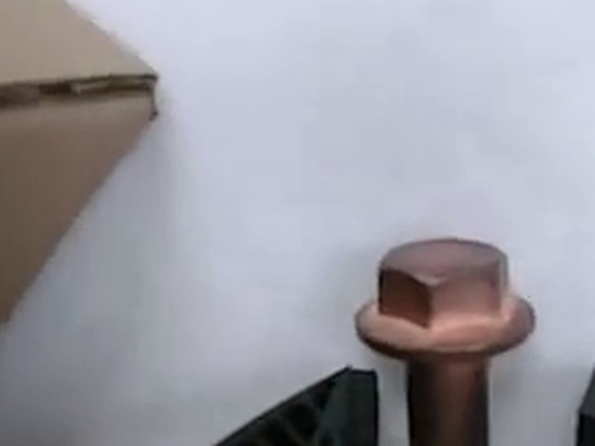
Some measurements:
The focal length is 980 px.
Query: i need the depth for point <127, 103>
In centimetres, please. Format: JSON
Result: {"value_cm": 11.2}
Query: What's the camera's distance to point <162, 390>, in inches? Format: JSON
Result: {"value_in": 5.1}
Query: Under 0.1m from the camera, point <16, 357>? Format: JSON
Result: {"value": false}
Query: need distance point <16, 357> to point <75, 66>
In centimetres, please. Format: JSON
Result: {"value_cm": 4.8}
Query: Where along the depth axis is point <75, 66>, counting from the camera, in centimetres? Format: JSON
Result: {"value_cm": 10.2}
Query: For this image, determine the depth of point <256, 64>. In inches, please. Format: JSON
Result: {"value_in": 4.7}
